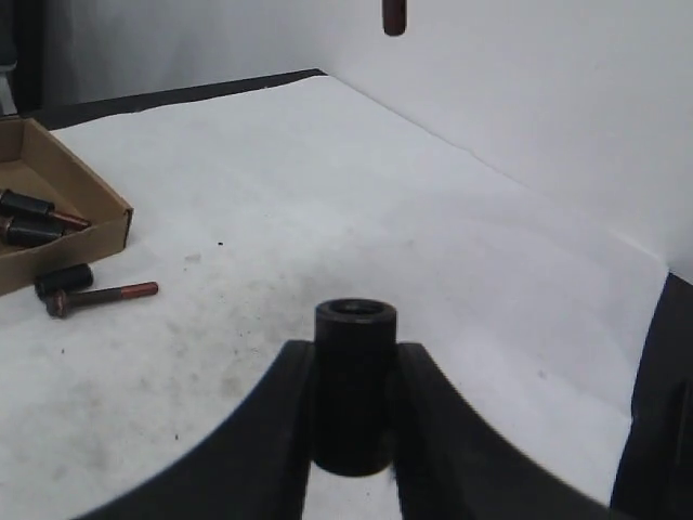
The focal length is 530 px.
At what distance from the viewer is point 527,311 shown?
0.53 metres

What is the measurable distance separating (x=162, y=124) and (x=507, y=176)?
483 mm

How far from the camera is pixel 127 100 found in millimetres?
638

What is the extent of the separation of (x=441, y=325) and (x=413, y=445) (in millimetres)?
397

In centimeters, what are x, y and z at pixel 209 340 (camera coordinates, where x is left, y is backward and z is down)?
(10.0, -39.0, 7.5)

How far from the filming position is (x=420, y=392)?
0.09 metres

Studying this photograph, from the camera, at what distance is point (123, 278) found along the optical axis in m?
0.41

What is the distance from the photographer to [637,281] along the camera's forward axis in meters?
0.65

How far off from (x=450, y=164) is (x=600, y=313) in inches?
11.75

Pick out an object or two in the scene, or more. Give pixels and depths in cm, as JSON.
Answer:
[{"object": "black sleeve", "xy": [355, 401], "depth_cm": 10.8}, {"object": "loose sleeve", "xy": [63, 280], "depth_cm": 37.7}, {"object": "box", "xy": [103, 200], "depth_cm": 43.0}]

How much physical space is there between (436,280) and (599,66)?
1.201 ft

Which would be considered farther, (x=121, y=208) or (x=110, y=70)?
(x=110, y=70)

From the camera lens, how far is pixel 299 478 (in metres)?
0.10

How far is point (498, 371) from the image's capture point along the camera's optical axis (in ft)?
1.48

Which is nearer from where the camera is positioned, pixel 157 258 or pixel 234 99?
pixel 157 258

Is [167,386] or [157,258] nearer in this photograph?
[167,386]

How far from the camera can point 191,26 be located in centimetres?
105.7

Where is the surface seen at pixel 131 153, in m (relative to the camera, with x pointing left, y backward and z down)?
(0.221, -0.552, -0.086)
